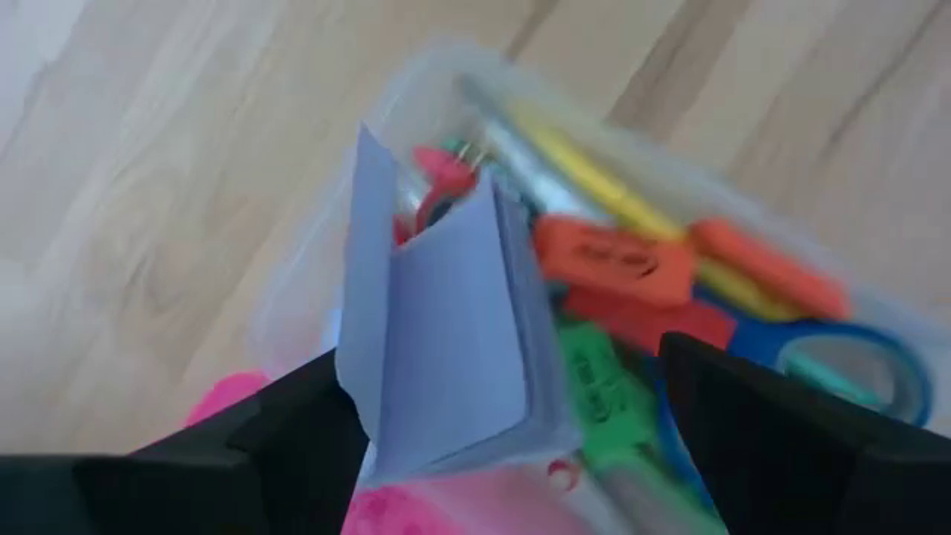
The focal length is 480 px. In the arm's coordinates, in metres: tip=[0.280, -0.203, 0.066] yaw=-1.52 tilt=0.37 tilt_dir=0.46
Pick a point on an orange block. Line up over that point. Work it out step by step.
Orange block: at (596, 257)
Going straight down, the gripper lands at: (523, 356)
Gap right in the image ≈ 0.019 m
Gap up in the image ≈ 0.023 m
Image right, in the arm's axes = (cos(yaw), sin(yaw)) = (cos(-1.52), sin(-1.52)) = (0.051, -0.999)
Image up, in the arm's axes = (-sin(yaw), cos(yaw)) = (0.999, 0.051)
Move = gap right × image right + gap up × image up = 0.019 × (0.051, -0.999) + 0.023 × (0.999, 0.051) = (0.024, -0.018) m
Target = tip + move = (0.280, -0.203) + (0.024, -0.018) = (0.304, -0.221) m
Length of the move = √(0.024² + (-0.018)²) = 0.030 m
Lined up to begin with (within 0.02 m)? 0.030 ≥ 0.02, so no
